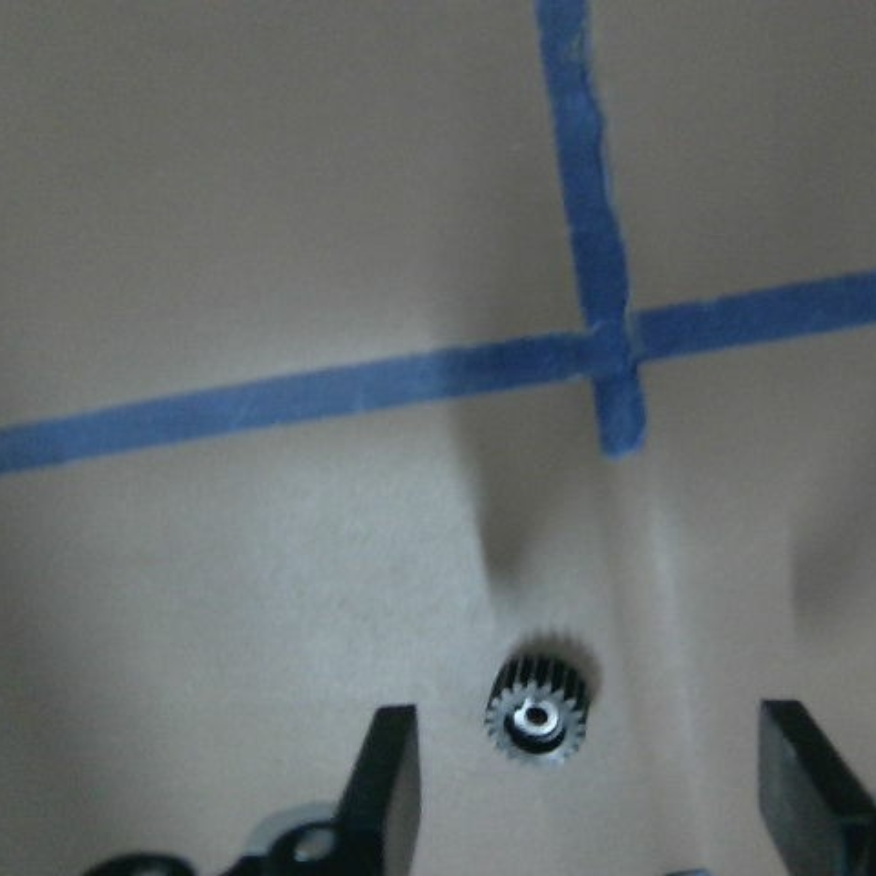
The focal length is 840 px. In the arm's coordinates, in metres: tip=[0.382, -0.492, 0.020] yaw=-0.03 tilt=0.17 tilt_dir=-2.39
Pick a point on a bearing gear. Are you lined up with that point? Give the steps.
Bearing gear: at (537, 701)
Going straight down, the gripper lands at: (593, 683)
Gap right in the picture ≈ -0.012 m
Gap up in the picture ≈ -0.003 m
Picture right, in the arm's axes = (cos(yaw), sin(yaw)) = (cos(-0.03), sin(-0.03)) = (1.000, -0.030)
Picture up, in the arm's axes = (-sin(yaw), cos(yaw)) = (0.030, 1.000)
Move = gap right · picture right + gap up · picture up = -0.012 · (1.000, -0.030) + (-0.003) · (0.030, 1.000) = (-0.012, -0.003) m
New position = tip + move = (0.382, -0.492) + (-0.012, -0.003) = (0.370, -0.495) m
Distance to move = √((-0.012)² + (-0.003)²) = 0.012 m
Lined up (within 0.02 m)? 0.012 < 0.02, so yes
